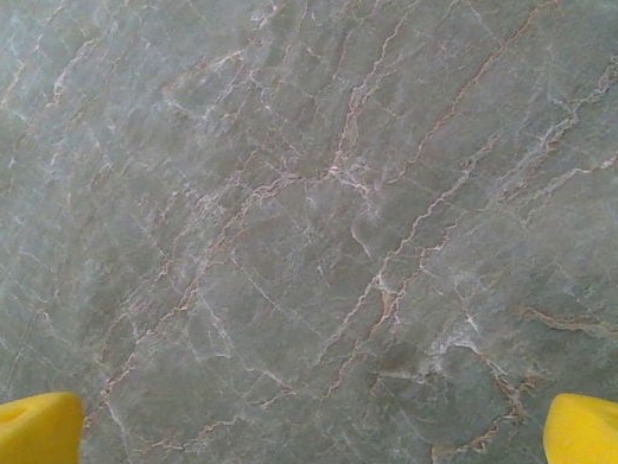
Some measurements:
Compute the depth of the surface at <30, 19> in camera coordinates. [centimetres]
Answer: Approximately 28.1cm.
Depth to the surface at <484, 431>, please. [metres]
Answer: Maybe 0.136m.
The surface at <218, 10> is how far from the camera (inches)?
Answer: About 8.3in.
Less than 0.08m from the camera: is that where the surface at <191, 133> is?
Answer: No.
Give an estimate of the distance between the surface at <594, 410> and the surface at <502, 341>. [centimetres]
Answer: roughly 5.8cm
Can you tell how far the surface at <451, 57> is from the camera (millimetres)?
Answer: Approximately 158mm.
